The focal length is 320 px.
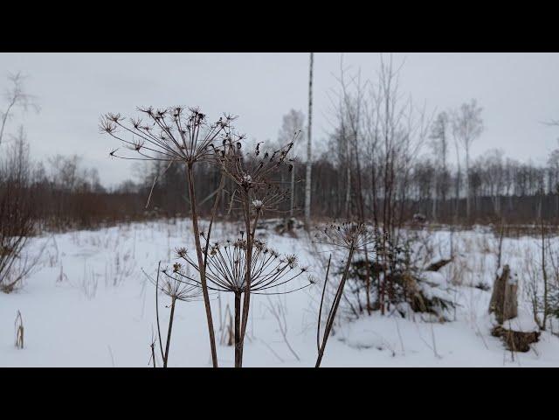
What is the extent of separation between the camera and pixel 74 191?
16.1 meters

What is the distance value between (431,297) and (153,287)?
14.8 ft

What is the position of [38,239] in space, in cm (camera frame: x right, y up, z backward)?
(-748, -91, -988)

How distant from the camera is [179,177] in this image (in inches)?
1033

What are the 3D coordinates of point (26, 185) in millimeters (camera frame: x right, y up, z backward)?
(-4886, 481, -6137)

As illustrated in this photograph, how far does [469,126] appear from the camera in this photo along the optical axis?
29109 millimetres

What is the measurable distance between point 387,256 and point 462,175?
58.0 metres

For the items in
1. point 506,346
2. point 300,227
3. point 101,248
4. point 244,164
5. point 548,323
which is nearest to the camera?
point 244,164

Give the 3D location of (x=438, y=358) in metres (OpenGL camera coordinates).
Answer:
(1.67, -1.55, -3.32)

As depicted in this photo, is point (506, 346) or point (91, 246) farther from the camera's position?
point (91, 246)

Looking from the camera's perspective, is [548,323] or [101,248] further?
[101,248]

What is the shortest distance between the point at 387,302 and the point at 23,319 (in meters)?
4.51

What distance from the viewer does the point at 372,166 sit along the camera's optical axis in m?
4.21

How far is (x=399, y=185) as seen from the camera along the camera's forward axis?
14.5ft

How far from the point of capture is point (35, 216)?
6223 millimetres

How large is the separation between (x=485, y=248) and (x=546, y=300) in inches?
226

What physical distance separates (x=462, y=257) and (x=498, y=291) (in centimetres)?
422

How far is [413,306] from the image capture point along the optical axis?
167 inches

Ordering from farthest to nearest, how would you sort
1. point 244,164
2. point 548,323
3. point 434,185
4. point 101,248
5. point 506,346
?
1. point 434,185
2. point 101,248
3. point 548,323
4. point 506,346
5. point 244,164

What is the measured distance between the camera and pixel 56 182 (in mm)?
17266

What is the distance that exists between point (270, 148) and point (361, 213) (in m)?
3.41

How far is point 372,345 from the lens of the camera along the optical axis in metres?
3.67
